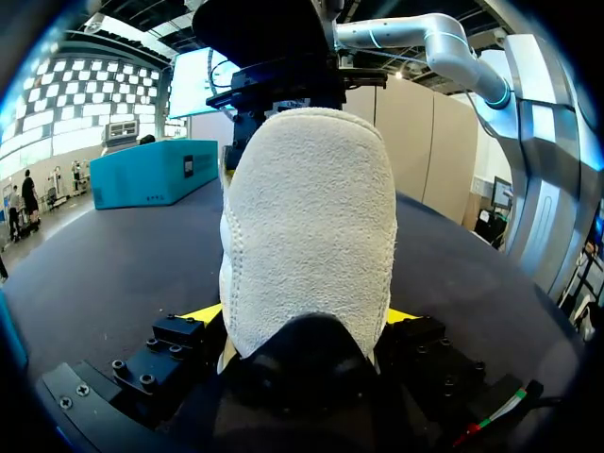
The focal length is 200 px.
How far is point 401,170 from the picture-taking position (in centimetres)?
210.6

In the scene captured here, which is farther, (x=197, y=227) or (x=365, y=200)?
(x=197, y=227)

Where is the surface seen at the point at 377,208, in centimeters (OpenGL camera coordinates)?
(2.6, 0.8, -6.3)

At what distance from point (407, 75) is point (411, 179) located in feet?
13.686

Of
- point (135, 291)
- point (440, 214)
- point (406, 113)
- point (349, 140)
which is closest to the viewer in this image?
point (349, 140)

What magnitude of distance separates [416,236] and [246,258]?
11.78 inches

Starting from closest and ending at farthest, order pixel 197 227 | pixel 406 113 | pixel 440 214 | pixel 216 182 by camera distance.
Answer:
pixel 197 227 → pixel 440 214 → pixel 216 182 → pixel 406 113

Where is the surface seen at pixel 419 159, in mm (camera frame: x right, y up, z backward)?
(1462, 887, -2029)

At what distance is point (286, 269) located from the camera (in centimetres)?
6.1

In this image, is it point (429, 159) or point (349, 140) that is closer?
point (349, 140)

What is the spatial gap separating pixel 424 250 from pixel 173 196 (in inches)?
18.91

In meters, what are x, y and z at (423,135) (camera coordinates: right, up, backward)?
(1.495, 1.167, -1.894)

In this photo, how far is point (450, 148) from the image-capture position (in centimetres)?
190.7

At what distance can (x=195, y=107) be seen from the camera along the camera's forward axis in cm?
122.1

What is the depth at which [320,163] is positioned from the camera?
6.1 centimetres

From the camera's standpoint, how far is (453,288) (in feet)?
0.529

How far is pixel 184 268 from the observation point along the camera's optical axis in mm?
177

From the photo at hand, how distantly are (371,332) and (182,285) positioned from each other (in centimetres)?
16.1

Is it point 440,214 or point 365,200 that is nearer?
point 365,200

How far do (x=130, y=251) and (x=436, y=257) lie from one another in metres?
0.404

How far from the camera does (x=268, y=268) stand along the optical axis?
6.2cm

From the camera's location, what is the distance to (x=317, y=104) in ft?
0.366

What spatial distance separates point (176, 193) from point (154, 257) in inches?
9.87
